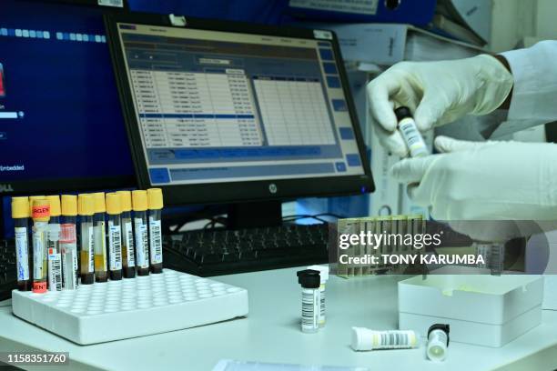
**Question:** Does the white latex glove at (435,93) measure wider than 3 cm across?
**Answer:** yes

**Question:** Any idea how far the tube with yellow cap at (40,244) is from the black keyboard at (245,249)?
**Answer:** roughly 29 cm

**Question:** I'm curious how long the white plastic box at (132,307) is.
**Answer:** roughly 23 cm

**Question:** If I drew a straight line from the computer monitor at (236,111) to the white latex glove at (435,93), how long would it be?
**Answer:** roughly 32 cm

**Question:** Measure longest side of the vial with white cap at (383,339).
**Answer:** roughly 6 cm

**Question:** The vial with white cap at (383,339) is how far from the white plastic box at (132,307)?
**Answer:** roughly 25 cm

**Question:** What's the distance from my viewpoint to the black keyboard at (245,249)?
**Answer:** roughly 133 cm

